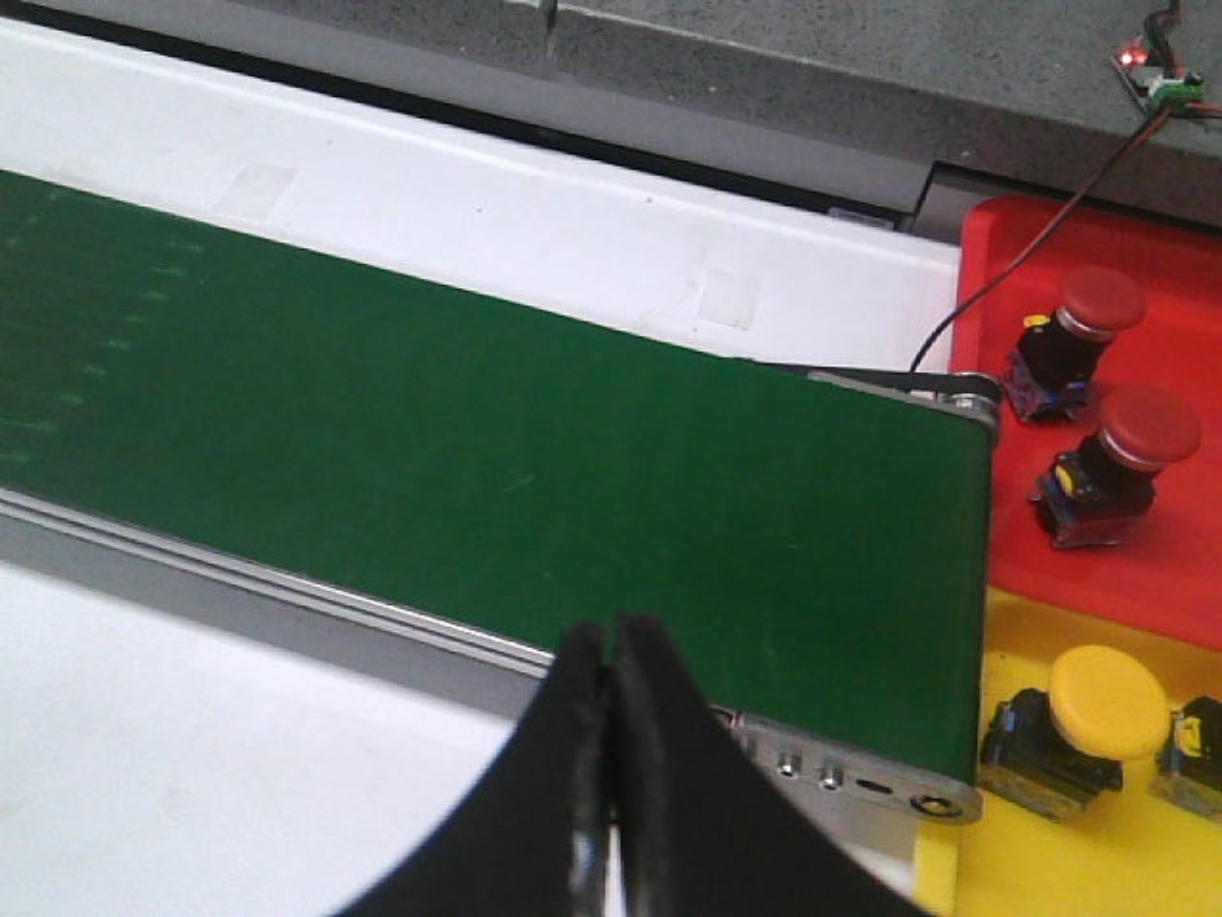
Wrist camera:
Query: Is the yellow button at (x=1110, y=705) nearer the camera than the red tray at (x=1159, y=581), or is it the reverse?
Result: yellow button
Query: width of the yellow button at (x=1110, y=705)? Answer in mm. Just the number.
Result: 36
